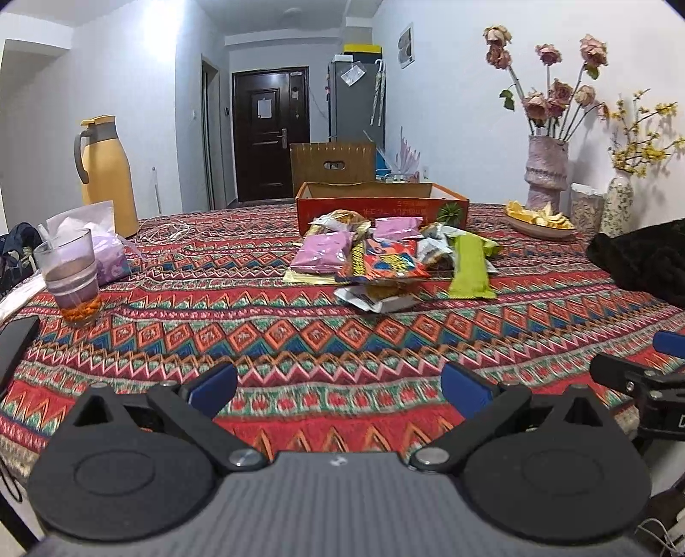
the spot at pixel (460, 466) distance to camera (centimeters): 5.7
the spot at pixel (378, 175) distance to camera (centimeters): 253.7
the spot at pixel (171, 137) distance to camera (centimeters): 235.3
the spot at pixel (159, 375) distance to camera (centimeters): 23.7
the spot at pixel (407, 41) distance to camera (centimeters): 188.7
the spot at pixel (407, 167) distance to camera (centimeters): 239.6
